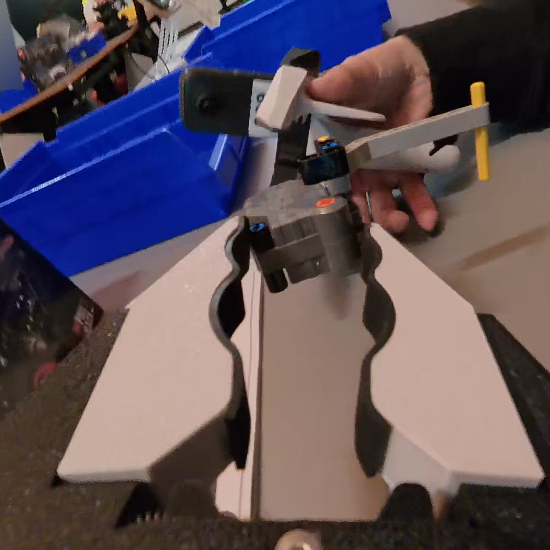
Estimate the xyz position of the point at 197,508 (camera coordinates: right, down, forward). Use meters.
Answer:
(-0.010, 0.032, 0.059)

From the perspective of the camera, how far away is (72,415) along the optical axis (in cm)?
7.4

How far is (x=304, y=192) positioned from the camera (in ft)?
0.492

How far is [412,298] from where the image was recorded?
9.7cm

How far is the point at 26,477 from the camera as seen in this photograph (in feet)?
0.214

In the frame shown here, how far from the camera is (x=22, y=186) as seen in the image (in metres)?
0.545

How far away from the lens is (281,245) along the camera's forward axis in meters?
0.137

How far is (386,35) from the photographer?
61.1cm

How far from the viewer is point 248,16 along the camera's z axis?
745 millimetres

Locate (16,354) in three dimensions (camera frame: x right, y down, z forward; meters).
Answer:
(-0.167, 0.051, 0.288)

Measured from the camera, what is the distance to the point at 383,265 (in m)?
0.109

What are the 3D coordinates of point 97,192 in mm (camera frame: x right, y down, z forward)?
(-160, -76, 395)
